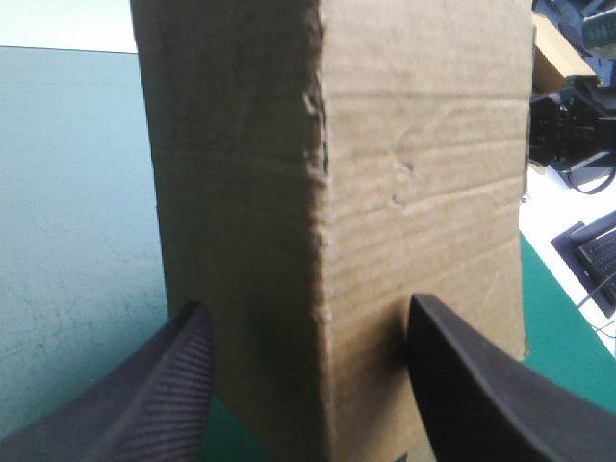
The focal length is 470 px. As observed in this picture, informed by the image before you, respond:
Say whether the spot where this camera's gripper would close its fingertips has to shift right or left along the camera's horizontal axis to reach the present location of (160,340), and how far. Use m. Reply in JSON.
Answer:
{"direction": "left", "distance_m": 0.030}

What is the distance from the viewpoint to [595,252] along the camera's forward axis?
0.93 metres

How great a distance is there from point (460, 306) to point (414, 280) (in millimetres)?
29

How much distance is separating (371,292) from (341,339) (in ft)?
0.04

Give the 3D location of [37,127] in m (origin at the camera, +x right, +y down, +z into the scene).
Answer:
(-0.264, -0.079, 0.476)

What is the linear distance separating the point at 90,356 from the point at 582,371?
676 millimetres

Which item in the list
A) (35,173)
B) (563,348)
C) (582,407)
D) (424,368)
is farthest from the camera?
(563,348)

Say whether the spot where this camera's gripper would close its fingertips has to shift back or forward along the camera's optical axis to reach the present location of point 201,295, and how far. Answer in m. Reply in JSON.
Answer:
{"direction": "forward", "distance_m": 0.031}

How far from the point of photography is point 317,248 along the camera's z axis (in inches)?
4.08

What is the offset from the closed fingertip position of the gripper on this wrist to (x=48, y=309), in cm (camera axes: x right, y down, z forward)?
(-20.8, 5.1, 26.9)

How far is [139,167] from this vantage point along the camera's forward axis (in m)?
0.51

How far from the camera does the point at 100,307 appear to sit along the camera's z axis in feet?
1.35

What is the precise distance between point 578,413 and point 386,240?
0.06 meters

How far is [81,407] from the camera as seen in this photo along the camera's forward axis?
0.07 metres

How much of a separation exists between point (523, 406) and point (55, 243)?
43.0 centimetres

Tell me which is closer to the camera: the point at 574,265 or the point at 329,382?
the point at 329,382

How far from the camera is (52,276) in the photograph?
1.326 ft

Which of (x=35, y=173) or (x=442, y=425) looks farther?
(x=35, y=173)

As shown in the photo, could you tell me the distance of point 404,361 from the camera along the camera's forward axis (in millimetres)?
129

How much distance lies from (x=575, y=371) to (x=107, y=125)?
0.71m

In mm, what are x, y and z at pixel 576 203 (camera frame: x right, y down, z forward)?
(596, -8, 1055)

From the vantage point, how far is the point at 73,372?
0.37m

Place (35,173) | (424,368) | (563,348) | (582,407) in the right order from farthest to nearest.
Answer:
(563,348)
(35,173)
(424,368)
(582,407)

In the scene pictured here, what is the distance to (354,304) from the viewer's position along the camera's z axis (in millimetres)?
112

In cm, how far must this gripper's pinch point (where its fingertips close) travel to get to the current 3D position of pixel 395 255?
2.9

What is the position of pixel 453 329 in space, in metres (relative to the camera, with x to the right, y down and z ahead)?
(0.030, 0.025, 0.096)

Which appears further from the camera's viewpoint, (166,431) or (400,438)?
(400,438)
